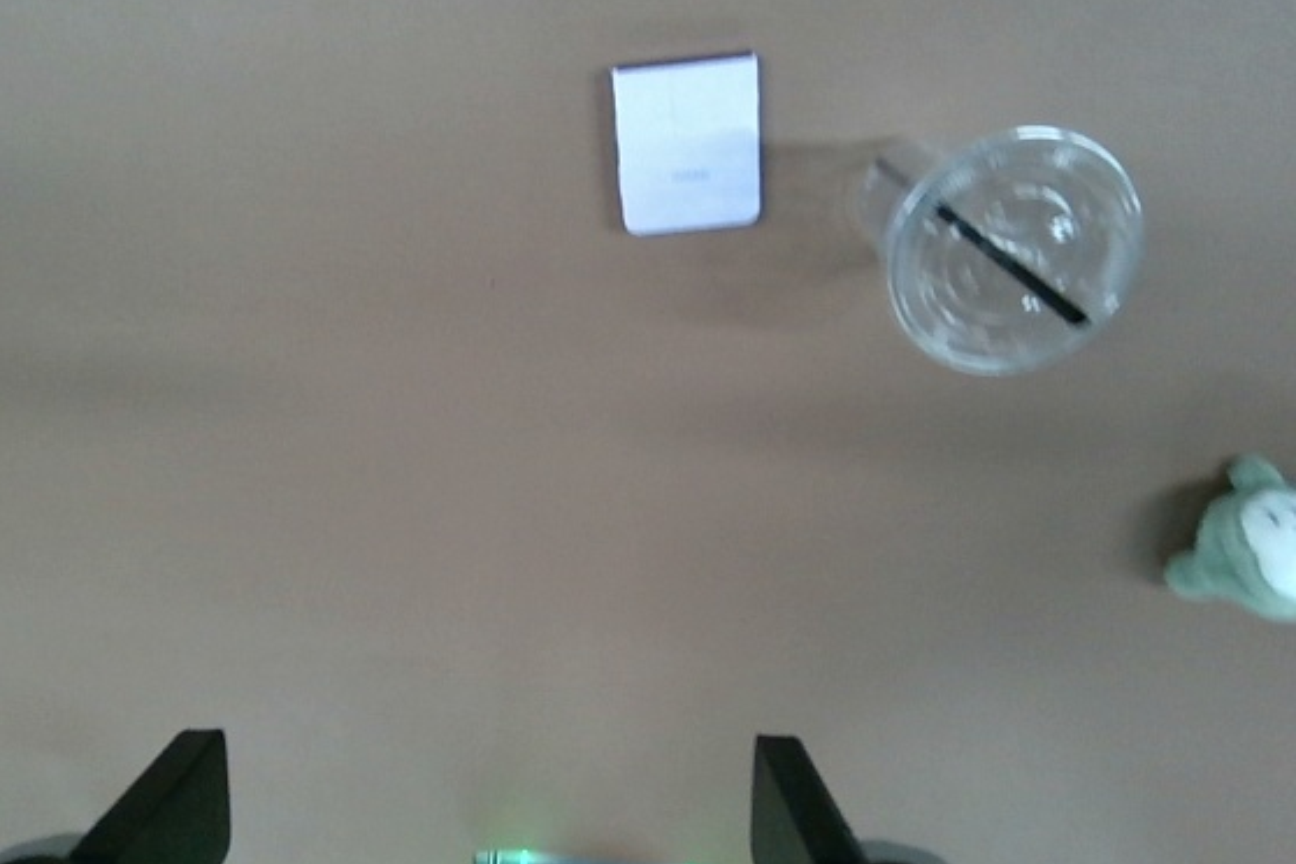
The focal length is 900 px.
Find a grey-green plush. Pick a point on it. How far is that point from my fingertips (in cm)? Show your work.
Where the fingertips would meet: pixel (499, 758), depth ≈ 16.4 cm
Grey-green plush: pixel (1243, 544), depth ≈ 50.6 cm
Ahead = object depth − fingertip depth = 50.6 − 16.4 = 34.2 cm
Right of the fingertips ≈ 40.1 cm
Down from the fingertips ≈ 0.5 cm
Straight-line distance = √(ahead² + right² + down²) = √(34.2² + 40.1² + 0.5²) = 52.7 cm
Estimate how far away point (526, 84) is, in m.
0.477
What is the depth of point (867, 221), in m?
0.497
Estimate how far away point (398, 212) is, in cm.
50.8
